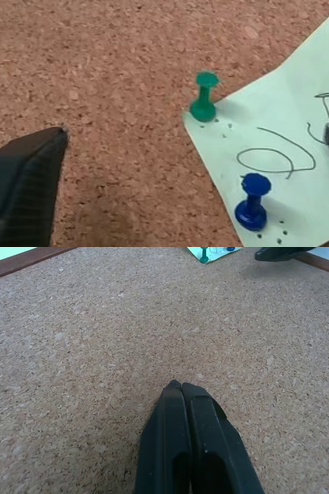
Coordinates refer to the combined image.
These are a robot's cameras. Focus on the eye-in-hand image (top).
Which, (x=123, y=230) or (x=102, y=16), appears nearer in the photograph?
(x=123, y=230)

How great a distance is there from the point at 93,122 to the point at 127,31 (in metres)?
0.042

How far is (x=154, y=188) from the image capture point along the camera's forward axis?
0.385 ft

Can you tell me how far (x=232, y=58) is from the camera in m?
0.146

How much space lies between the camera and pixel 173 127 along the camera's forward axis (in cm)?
12.9

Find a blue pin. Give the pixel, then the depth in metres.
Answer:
(252, 200), 0.104 metres

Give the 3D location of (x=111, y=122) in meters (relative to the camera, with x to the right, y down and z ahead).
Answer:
(-0.016, 0.000, 0.131)

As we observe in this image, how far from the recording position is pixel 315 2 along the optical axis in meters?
0.162

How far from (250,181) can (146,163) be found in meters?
0.031

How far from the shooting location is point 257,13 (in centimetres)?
15.9

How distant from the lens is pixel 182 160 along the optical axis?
122mm

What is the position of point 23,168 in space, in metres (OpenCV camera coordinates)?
(-0.024, 0.008, 0.076)

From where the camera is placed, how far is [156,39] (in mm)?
153

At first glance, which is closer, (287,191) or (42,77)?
(287,191)

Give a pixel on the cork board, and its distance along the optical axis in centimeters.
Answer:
(25, 32), 15.8 centimeters

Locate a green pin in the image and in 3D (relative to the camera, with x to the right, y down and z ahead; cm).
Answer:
(204,96), at (1.1, -0.8, 12.6)

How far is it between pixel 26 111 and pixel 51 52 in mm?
26

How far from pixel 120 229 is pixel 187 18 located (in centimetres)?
8.2

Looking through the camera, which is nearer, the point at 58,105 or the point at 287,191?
the point at 287,191

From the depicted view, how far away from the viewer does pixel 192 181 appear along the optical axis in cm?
11.8
